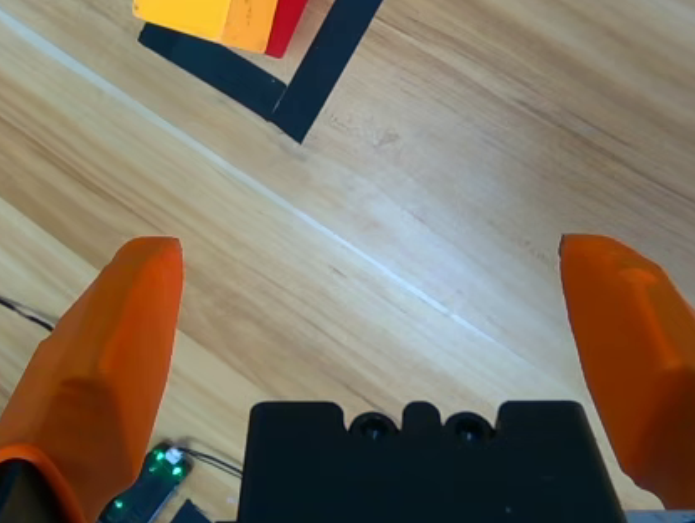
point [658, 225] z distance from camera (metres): 0.274
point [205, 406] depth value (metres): 0.353
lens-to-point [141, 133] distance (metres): 0.333
